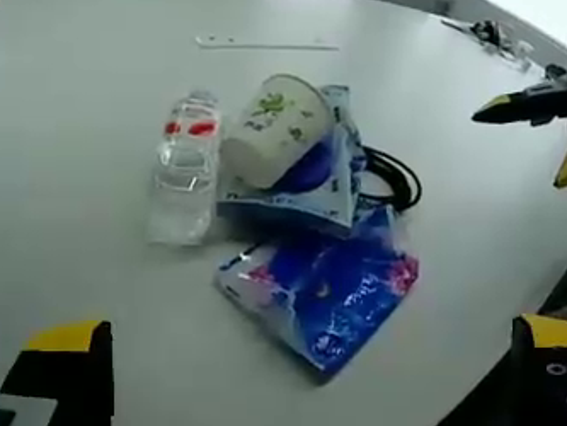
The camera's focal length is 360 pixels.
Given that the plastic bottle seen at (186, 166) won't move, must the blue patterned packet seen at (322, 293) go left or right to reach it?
Left.

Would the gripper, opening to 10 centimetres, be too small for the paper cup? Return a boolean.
False

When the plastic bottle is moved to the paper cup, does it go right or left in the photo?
Right.

